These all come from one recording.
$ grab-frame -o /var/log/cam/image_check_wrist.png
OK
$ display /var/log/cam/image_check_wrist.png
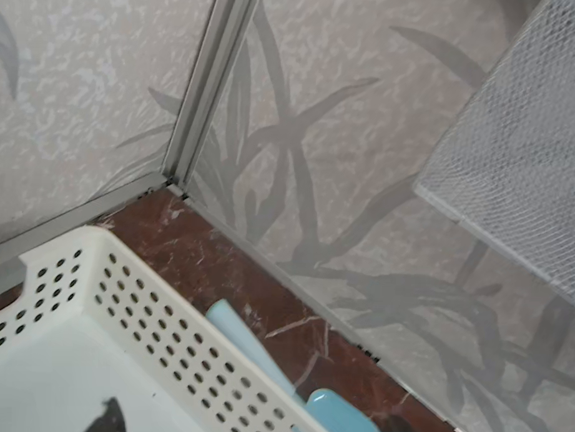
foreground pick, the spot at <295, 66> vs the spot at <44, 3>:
the spot at <44, 3>
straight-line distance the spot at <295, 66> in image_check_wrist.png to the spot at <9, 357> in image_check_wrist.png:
38.1 cm
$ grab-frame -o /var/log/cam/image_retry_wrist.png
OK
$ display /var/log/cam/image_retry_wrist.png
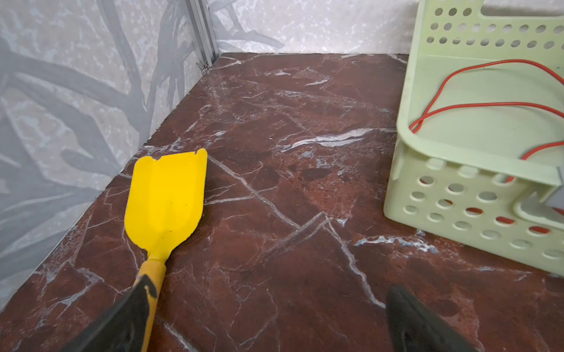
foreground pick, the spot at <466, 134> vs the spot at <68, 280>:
the spot at <68, 280>
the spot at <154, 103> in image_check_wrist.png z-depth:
47.7 cm
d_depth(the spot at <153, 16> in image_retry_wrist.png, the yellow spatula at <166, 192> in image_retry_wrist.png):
12.6 cm
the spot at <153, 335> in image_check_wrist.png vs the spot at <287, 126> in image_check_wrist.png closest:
the spot at <153, 335> in image_check_wrist.png
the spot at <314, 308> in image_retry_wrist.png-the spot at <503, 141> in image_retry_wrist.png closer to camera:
the spot at <314, 308> in image_retry_wrist.png
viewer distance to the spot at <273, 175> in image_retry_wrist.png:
23.5 cm
